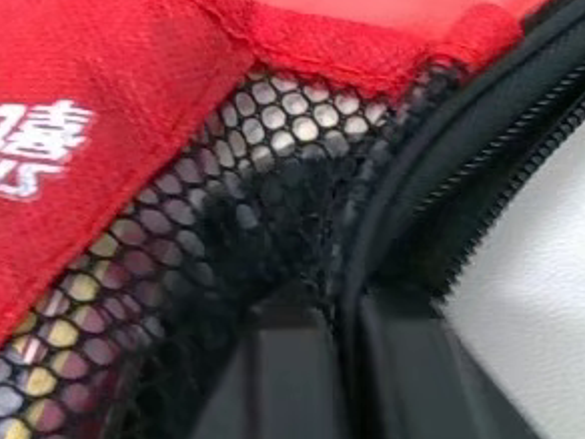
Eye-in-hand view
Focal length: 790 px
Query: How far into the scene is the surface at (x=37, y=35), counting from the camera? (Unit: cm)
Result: It's about 11.6 centimetres away.
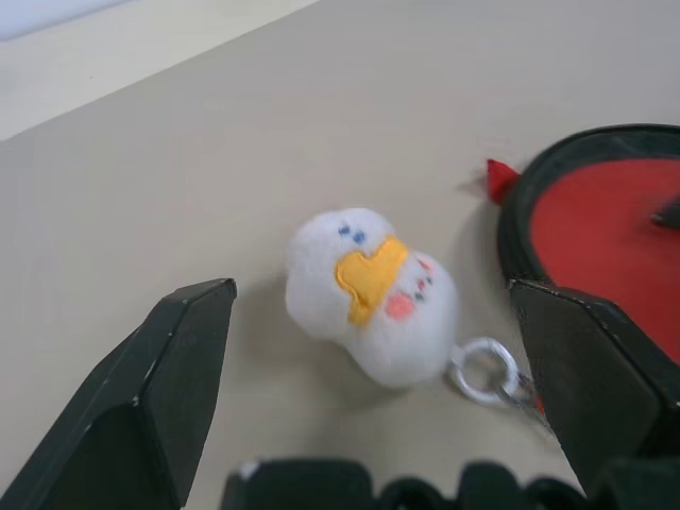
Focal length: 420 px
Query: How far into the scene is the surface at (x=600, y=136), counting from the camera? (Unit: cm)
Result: It's about 22.5 centimetres away.
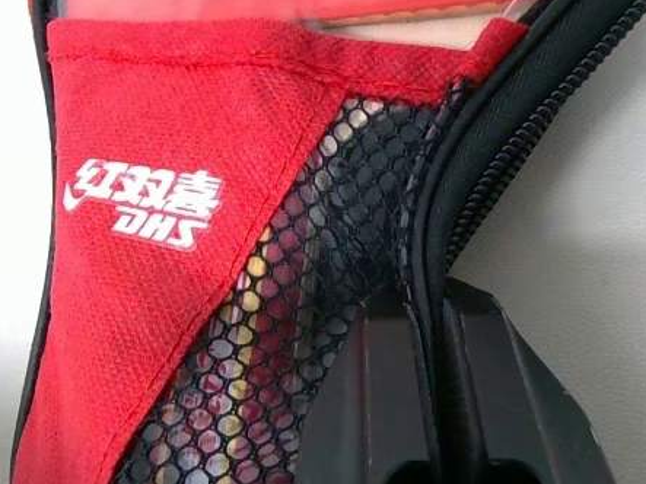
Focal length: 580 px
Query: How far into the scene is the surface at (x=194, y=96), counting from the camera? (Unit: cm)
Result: It's about 11.8 centimetres away.
